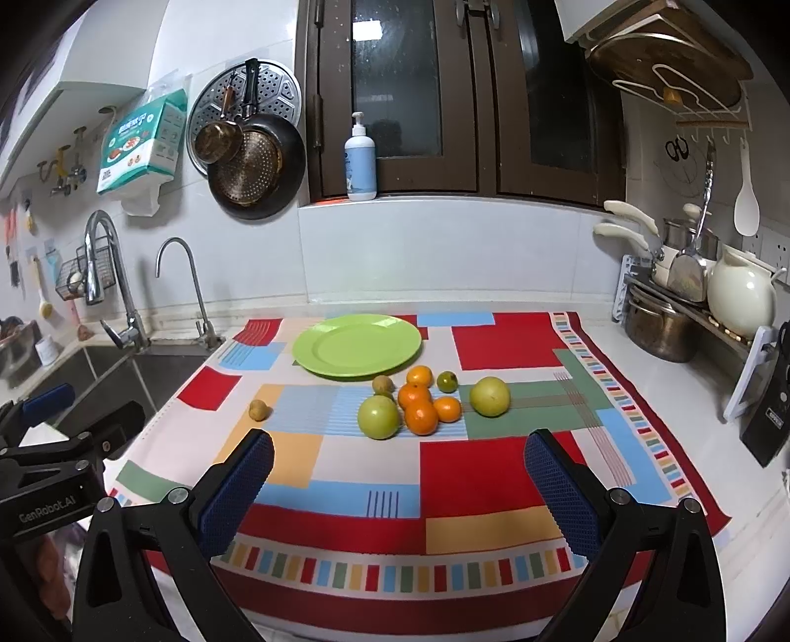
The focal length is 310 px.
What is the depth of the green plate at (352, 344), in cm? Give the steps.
Physical size ≈ 21.9 cm
Opposite edges: (292, 349), (421, 341)
Size in pixels = √((421 − 292)² + (349 − 341)²) = 129 px
Distance from the camera = focal length × physical size / size in pixels = 310 × 21.9 / 129 = 52.6 cm
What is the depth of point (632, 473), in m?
0.243
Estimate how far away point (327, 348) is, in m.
0.519
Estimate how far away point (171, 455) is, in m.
0.287
